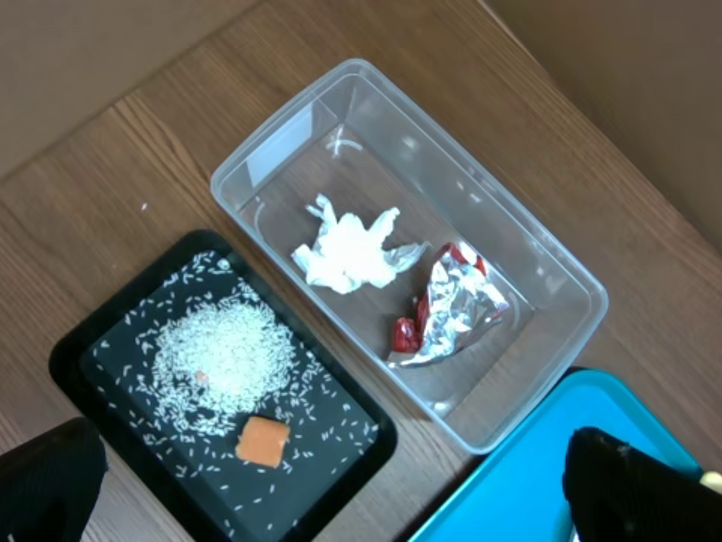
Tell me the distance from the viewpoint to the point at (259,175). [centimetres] Approximately 46.2 centimetres
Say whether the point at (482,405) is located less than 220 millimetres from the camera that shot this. Nope
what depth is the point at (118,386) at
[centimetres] Approximately 43.7 centimetres
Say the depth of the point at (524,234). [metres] Approximately 0.445 metres
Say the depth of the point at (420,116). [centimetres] Approximately 43.6 centimetres
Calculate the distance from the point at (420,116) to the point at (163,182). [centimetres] Approximately 26.1 centimetres
